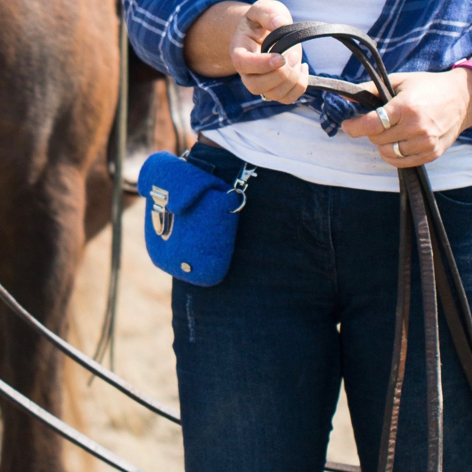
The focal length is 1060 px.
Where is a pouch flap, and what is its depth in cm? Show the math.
Position in the image: (176, 180)
Endpoints: (139, 171), (225, 191)
Size in the image = sqrt((225 - 139)**2 + (191 - 171)**2) = 88 px
True size ~ 9.6 cm
Depth = focal length * true size / size in the image = 1060 * 9.6 / 88 = 115.6 cm
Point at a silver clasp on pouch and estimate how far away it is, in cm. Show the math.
Position in the image: (161, 213)
Endpoints: (157, 187), (165, 240)
Size in the image = sqrt((165 - 157)**2 + (240 - 187)**2) = 54 px
True size ~ 6.0 cm
Depth = focal length * true size / size in the image = 1060 * 6.0 / 54 = 117.8 cm
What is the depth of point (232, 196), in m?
1.13
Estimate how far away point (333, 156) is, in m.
1.08
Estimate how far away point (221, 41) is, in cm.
106.3
